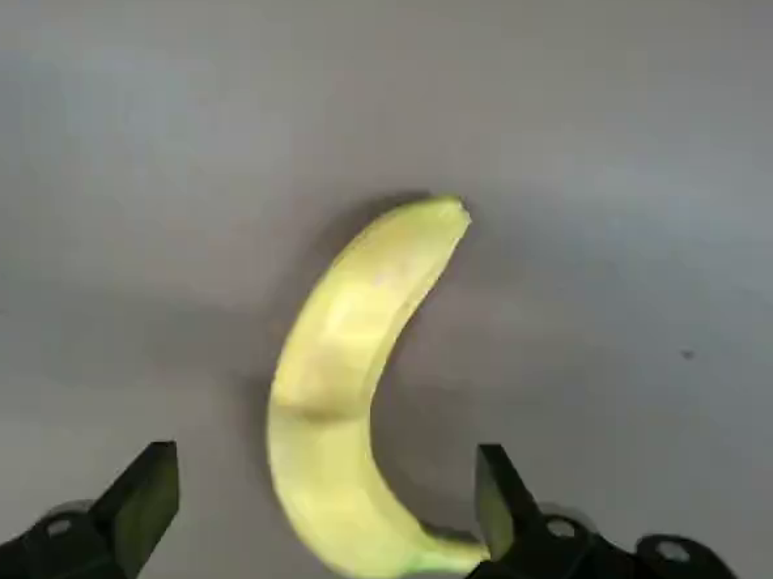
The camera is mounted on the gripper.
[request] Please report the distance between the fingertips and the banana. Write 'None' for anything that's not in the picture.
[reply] 37 millimeters, roughly.
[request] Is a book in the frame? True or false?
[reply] False.
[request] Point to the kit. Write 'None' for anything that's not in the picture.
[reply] None
